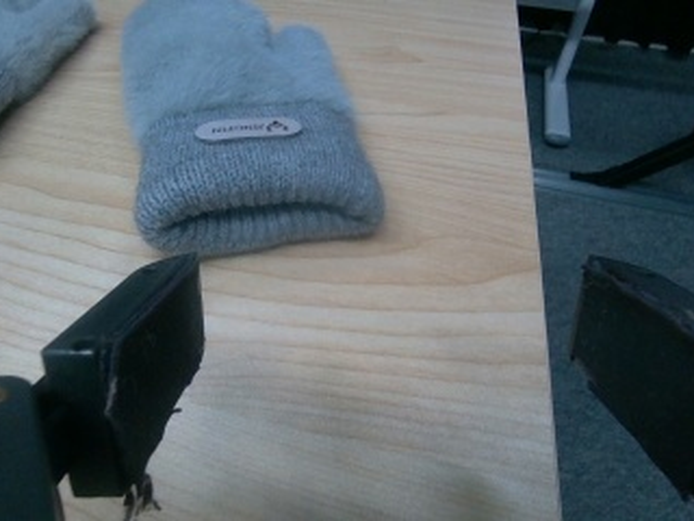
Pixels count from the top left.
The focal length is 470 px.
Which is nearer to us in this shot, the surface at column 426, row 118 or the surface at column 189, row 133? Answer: The surface at column 189, row 133.
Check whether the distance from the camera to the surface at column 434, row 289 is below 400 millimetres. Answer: Yes.
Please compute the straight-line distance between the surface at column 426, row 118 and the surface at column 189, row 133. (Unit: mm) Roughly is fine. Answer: 128 millimetres.
